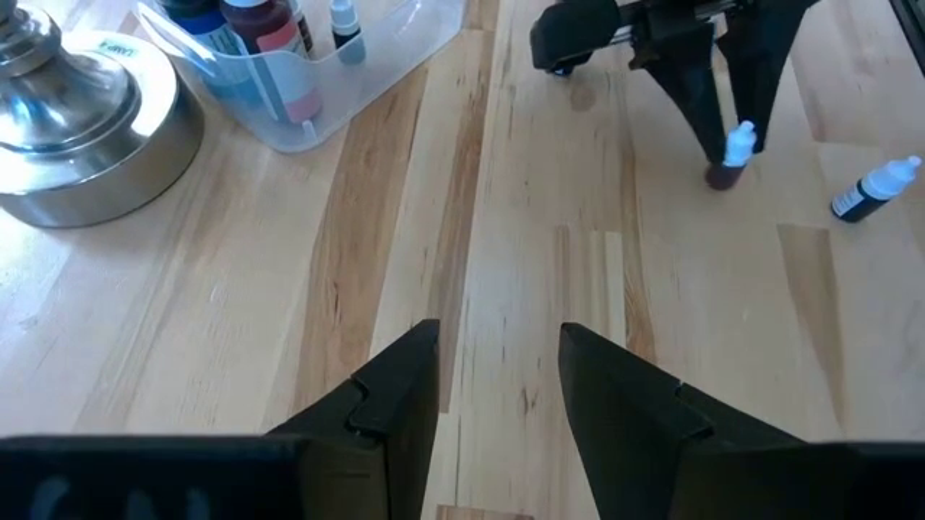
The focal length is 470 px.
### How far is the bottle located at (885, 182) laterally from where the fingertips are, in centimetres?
Maybe 22.2 cm to the right.

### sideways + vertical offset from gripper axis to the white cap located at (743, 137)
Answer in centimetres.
Move 14.2 cm to the right and 3.4 cm up.

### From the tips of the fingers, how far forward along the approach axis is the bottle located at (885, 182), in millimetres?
Roughly 161 mm ahead of the tips.

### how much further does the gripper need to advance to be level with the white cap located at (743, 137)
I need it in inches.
About 6.6 in, forward only.

